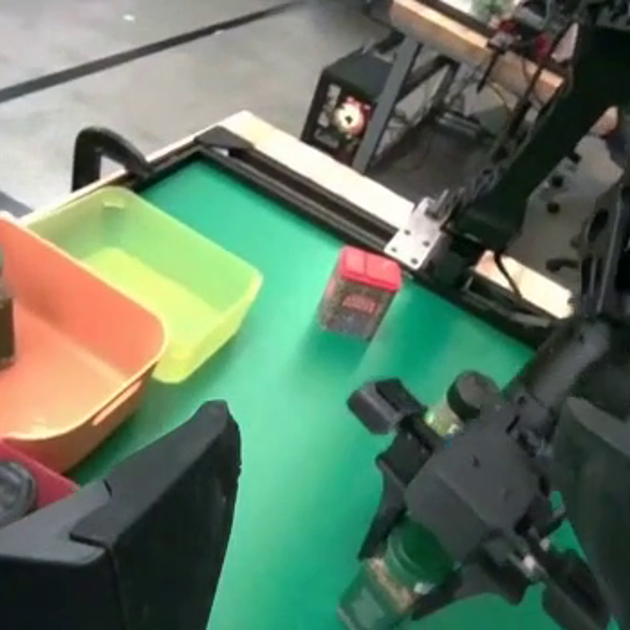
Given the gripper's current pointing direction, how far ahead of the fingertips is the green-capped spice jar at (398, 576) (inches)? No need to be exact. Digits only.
7
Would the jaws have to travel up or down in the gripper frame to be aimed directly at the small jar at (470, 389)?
down
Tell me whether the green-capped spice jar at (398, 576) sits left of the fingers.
nope
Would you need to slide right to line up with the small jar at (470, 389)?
yep
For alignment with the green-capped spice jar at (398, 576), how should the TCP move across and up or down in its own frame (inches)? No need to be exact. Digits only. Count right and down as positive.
(1, 8)
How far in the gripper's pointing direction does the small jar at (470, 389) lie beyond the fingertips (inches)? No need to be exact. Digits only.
13
